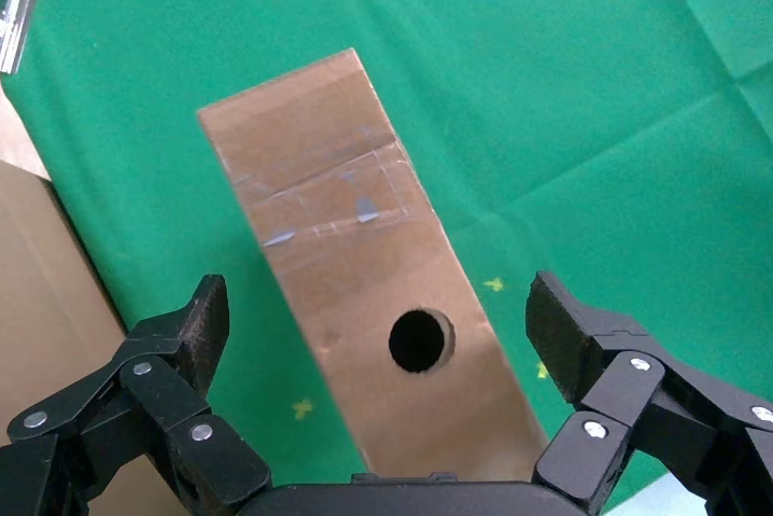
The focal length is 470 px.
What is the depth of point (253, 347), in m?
0.373
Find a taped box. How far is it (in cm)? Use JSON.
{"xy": [401, 338], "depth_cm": 14.3}
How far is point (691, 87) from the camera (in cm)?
41.6
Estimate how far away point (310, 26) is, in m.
0.376
